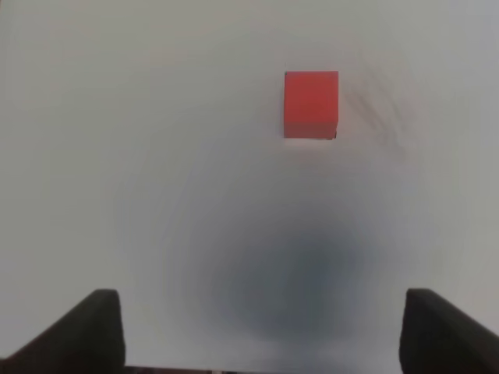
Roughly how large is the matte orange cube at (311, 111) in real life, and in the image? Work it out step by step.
Physical span ≈ 5.3 cm
Edge pixels: (311, 72), (311, 138)
Span in the image = 138 - 72 = 66 px
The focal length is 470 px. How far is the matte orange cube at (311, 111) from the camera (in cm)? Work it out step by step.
Distance from the camera = focal length * physical span / span in the image = 470 * 5.3 / 66 = 37.7 cm
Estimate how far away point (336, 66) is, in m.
0.40
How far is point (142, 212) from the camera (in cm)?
39.1
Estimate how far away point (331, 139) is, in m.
0.39
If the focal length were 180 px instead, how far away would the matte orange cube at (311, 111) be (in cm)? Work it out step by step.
Distance from the camera = focal length * physical span / span in the image = 180 * 5.3 / 66 = 14.5 cm
